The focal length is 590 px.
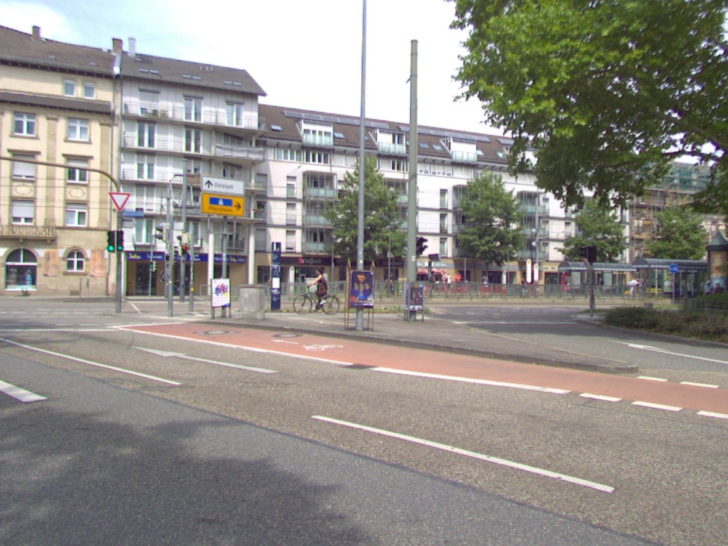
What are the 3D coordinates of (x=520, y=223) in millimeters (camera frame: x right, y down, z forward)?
(19609, -6038, 73626)

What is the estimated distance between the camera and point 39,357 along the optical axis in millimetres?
10627

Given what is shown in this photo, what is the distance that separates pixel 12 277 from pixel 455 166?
46.6 meters

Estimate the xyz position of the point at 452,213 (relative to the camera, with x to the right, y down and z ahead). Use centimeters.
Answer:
(1042, -683, 6918)

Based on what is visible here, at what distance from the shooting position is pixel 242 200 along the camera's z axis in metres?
19.4

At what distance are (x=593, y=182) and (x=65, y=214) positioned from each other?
42175 mm

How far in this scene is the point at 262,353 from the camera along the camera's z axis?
40.4ft

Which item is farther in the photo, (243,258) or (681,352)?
(243,258)

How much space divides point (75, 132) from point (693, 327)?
4947 centimetres

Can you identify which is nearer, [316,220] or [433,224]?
[316,220]

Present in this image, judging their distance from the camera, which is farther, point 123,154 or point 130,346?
point 123,154

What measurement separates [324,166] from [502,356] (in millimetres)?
54580

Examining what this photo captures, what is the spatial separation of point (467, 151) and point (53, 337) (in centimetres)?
6125

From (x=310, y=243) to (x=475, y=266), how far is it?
67.2ft

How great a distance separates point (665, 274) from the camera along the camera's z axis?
156 feet

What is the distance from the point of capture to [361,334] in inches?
565

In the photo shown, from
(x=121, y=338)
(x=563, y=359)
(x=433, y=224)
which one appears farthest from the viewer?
(x=433, y=224)

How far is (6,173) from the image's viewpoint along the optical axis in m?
48.5

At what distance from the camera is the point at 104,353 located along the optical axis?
37.8 ft

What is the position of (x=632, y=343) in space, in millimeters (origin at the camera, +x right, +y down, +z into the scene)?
(7056, 1778, 15527)

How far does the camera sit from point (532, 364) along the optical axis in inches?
417

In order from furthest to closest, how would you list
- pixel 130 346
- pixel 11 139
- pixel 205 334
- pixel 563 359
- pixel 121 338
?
pixel 11 139 > pixel 205 334 > pixel 121 338 > pixel 130 346 > pixel 563 359

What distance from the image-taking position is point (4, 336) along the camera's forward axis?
14393 millimetres
